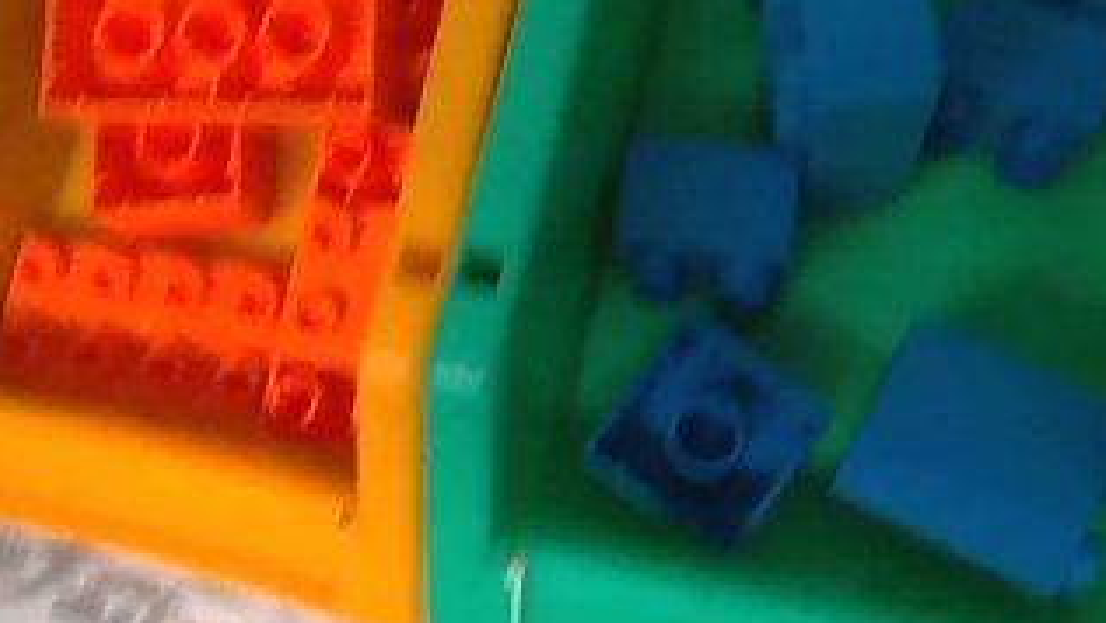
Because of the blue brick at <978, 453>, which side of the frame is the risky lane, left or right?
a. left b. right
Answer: b
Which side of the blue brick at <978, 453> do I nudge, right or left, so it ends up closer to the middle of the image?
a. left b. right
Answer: b
